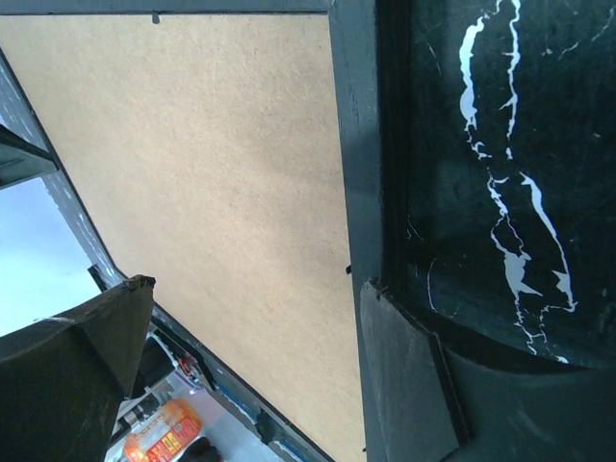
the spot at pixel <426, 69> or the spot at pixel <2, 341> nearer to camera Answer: It's the spot at pixel <2, 341>.
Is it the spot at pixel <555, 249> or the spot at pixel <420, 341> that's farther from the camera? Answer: It would be the spot at pixel <555, 249>.
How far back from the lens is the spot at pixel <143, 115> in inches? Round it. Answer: Approximately 9 in.
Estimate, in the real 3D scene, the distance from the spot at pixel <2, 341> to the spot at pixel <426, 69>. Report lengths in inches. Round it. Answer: ~5 in
